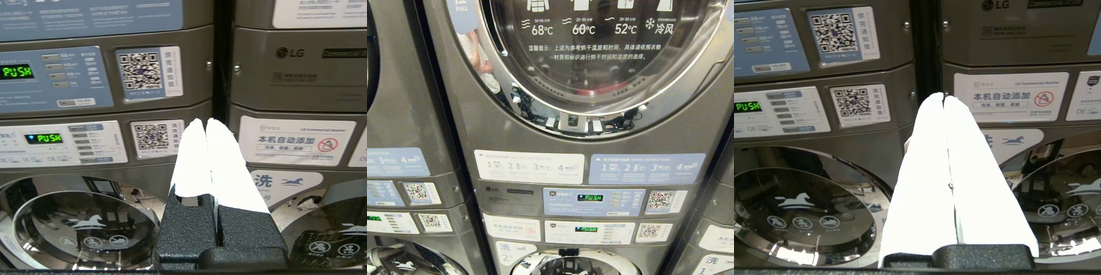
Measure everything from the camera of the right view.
- the QR sticker at x=855, y=102 how wide
- Approx. 104 mm
- Report the point-to-point distance between the red prohibition sign at x=1044, y=98 and the QR sticker at x=855, y=102.
- Approx. 353 mm
- Guess how far the red prohibition sign at x=1044, y=98 is from the lens.
- Approx. 521 mm
